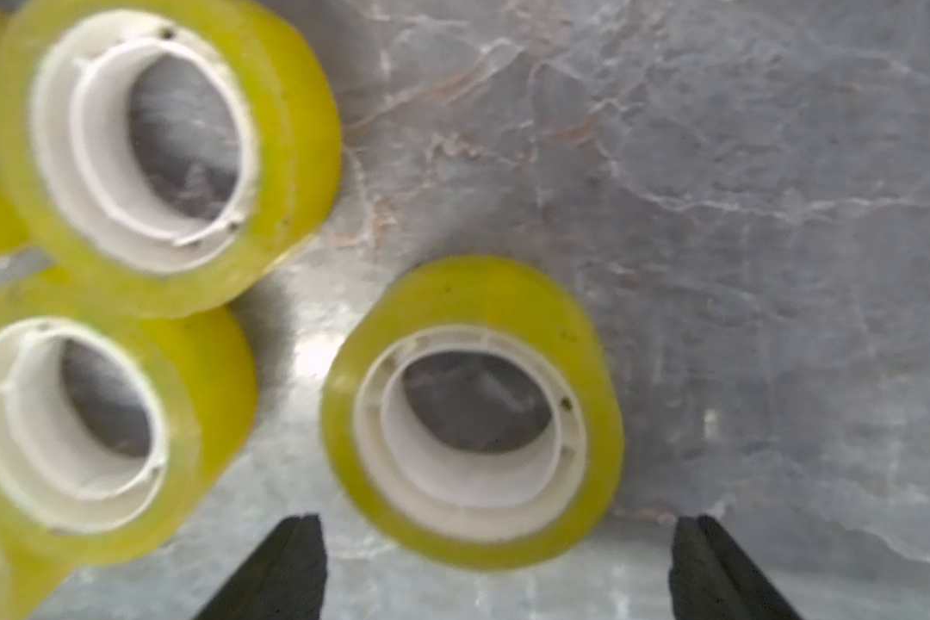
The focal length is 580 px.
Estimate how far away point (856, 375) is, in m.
0.102
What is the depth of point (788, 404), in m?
0.104
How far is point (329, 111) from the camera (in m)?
0.095
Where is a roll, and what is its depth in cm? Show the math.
Location: (479, 510)
Endpoints: (328, 455), (609, 378)
Size in the image = √((609 − 328)² + (455 − 378)²) = 291 px
Real size ≈ 4.7 cm
Depth = focal length × real size / size in the image = 580 × 4.7 / 291 = 9.4 cm
